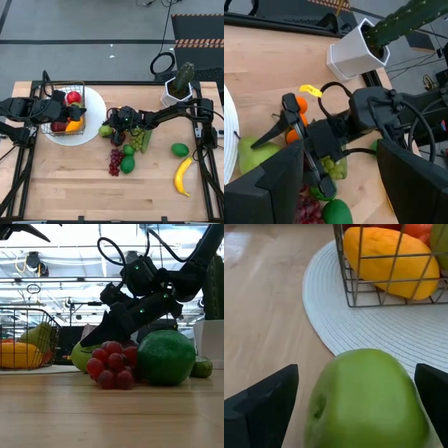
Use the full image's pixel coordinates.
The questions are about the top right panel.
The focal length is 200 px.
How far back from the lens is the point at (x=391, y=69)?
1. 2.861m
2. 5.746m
1.
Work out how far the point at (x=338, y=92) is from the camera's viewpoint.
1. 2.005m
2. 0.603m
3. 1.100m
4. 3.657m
2.
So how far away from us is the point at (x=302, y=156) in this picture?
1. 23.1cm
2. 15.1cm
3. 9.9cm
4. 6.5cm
3.
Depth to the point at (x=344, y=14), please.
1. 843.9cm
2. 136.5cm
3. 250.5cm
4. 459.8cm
3.
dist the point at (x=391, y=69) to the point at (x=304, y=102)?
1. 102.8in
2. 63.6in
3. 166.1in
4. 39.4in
1.
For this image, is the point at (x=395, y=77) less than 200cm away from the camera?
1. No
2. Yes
1.
